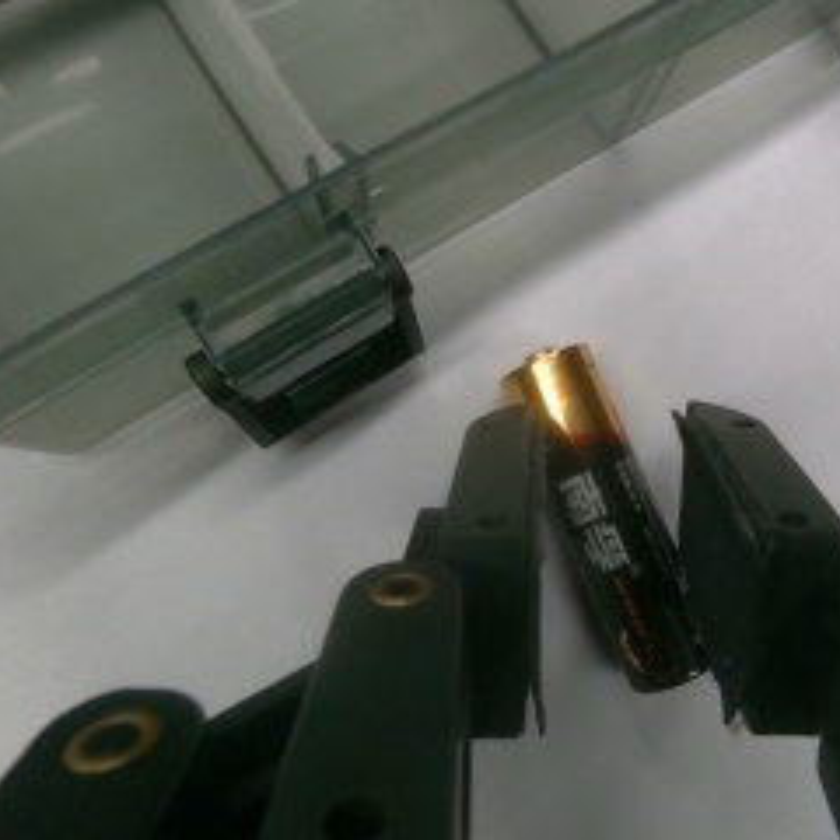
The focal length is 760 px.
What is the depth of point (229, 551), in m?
0.11
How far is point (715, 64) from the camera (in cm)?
11.5
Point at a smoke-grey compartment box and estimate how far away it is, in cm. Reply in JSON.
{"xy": [110, 180], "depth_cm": 11.1}
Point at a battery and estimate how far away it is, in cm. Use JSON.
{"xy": [610, 526], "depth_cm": 9.3}
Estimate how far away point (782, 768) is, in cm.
11.8
